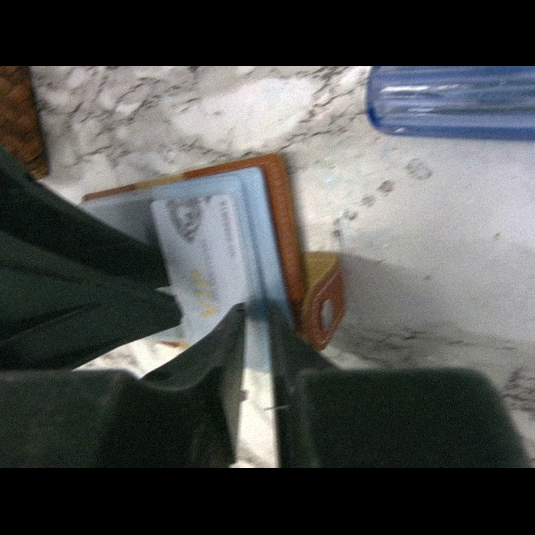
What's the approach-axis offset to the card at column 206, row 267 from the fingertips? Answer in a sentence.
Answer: The approach depth from the fingertips to the card at column 206, row 267 is about 2.2 centimeters.
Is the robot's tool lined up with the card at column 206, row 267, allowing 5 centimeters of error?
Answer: Yes.
